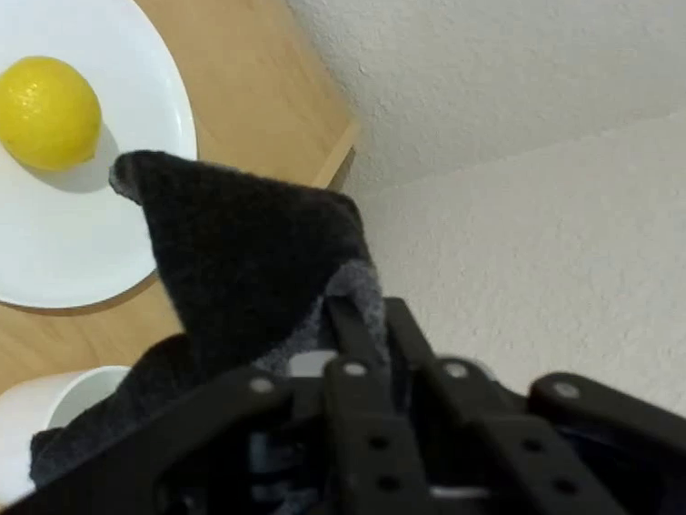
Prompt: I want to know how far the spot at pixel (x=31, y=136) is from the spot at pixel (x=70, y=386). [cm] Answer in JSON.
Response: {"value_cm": 15.4}

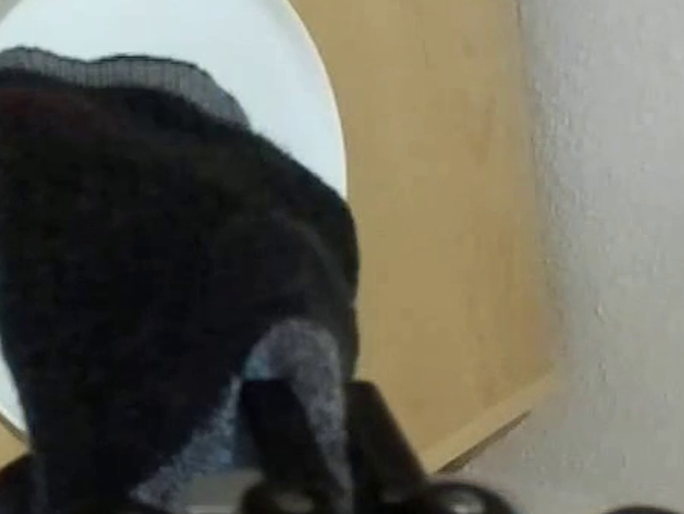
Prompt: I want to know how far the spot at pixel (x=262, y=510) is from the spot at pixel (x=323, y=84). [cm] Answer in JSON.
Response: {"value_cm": 49.6}

